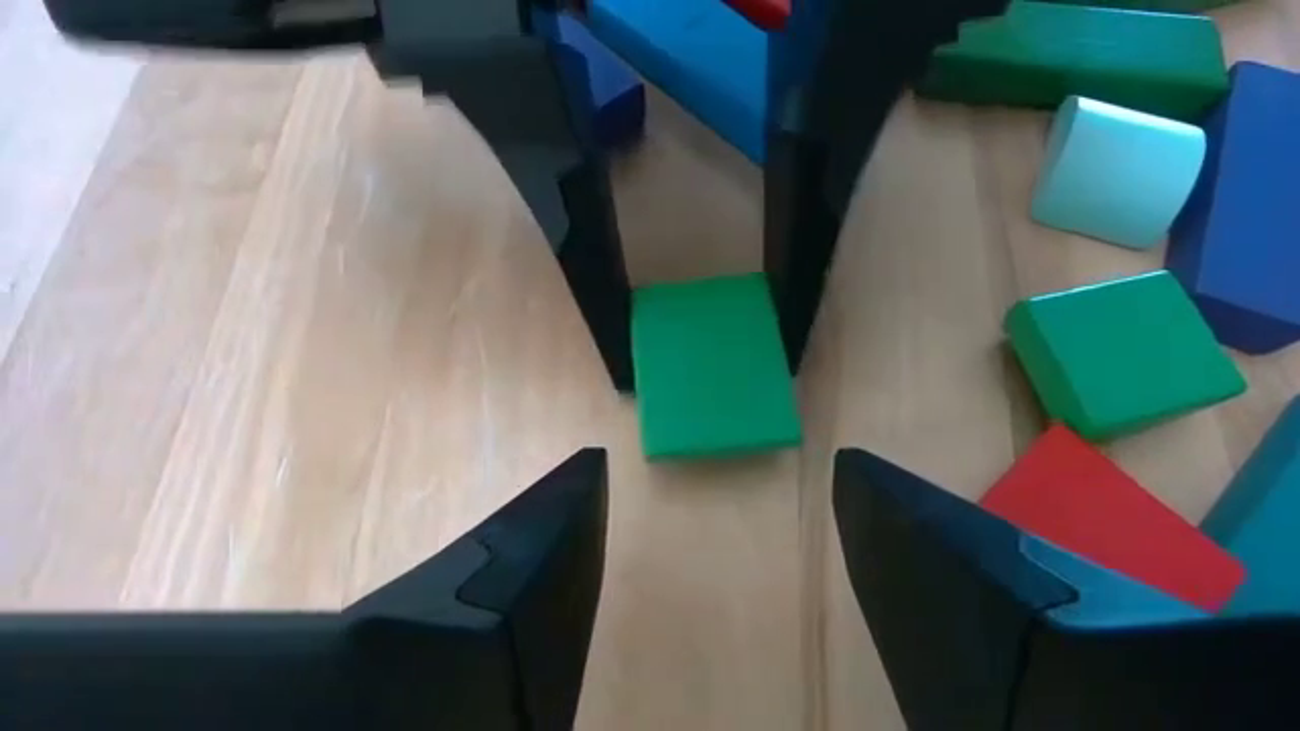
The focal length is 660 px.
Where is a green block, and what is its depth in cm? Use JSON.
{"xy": [716, 384], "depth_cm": 13.0}
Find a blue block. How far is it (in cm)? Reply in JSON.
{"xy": [1233, 250], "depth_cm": 14.9}
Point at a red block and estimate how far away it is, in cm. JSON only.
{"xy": [1067, 496], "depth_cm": 12.1}
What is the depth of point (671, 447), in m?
0.126
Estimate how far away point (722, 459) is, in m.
0.144
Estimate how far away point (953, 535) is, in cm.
7.3
